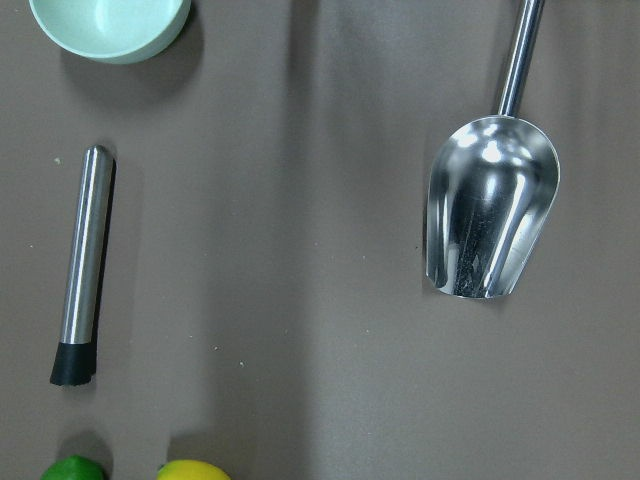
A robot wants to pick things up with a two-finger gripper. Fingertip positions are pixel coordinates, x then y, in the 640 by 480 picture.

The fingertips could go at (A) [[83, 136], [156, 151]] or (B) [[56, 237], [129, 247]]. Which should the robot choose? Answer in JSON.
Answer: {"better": "B", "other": "slips"}

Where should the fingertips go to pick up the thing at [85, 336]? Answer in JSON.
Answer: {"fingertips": [[66, 261], [114, 265]]}

